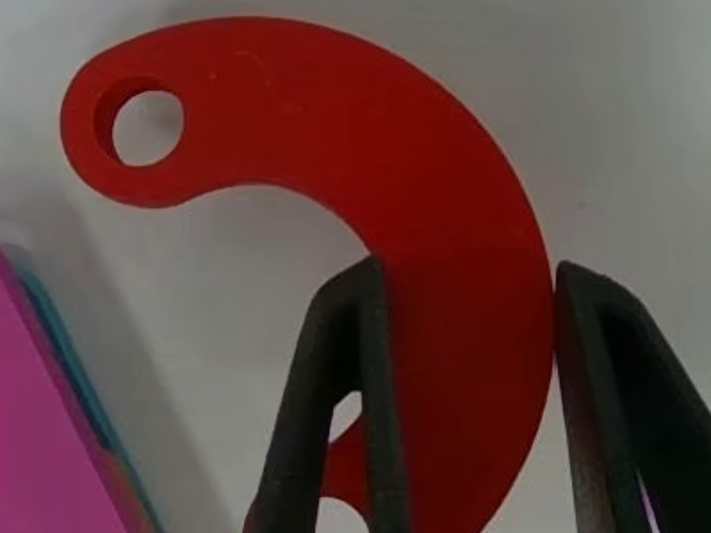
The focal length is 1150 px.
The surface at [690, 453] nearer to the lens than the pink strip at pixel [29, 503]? Yep.
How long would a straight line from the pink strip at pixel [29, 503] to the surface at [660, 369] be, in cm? Roughly 7.9 cm.
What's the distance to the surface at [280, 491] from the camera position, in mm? I'd say 96 mm.
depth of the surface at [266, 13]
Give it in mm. Somewhere near 142 mm.
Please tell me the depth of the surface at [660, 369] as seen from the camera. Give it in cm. Depth: 10.7 cm.
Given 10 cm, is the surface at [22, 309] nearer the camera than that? Nope.
